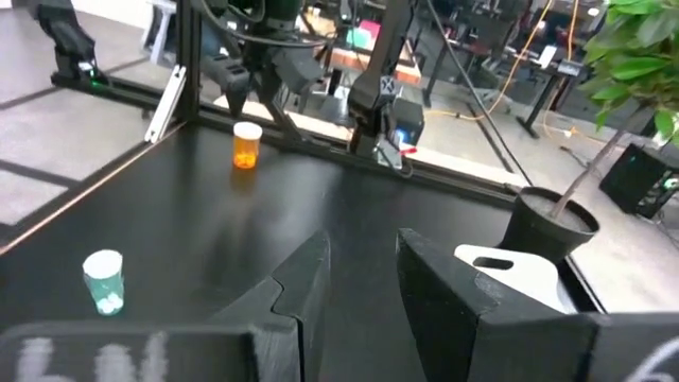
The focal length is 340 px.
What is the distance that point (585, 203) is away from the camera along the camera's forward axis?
274.2 cm

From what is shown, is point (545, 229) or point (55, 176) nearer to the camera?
point (545, 229)

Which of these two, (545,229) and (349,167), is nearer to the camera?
(545,229)

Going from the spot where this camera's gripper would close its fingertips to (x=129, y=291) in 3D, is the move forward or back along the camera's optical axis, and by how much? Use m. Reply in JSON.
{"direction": "forward", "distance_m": 0.245}

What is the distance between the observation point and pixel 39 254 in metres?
0.37

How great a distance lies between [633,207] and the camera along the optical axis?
2.71 metres

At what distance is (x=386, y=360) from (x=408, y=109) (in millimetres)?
2163

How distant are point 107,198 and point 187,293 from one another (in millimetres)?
202

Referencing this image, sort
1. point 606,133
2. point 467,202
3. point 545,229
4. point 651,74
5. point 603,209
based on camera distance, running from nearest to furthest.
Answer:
point 651,74 → point 545,229 → point 467,202 → point 603,209 → point 606,133

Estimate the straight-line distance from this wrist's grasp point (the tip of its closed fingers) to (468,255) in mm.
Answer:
343

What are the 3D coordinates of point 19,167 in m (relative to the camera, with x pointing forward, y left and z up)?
(1.579, 1.480, 0.099)

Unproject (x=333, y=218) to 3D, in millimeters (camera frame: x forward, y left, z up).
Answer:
(538, 6, -46)

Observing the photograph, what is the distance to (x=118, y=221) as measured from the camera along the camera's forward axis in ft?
1.41

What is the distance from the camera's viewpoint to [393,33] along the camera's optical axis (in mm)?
576

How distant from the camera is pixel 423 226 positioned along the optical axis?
573 mm

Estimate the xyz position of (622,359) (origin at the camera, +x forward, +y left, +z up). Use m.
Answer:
(0.035, -0.030, -0.018)

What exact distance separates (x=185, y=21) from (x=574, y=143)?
4.33m

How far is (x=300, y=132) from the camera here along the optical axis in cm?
69.3

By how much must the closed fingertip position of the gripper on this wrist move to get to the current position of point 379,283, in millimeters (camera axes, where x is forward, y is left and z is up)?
(332, -43, -104)

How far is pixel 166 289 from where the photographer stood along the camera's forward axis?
367mm

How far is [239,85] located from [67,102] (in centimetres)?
245.1

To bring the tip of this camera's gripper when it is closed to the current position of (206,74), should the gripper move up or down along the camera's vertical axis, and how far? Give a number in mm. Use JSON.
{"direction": "up", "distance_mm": 159}

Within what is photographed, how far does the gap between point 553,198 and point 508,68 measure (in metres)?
3.83

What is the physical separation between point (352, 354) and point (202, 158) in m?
0.42

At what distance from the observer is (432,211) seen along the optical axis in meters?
0.62

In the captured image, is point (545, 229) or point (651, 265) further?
point (651, 265)

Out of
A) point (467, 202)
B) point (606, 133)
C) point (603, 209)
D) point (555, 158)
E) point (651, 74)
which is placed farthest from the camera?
point (606, 133)
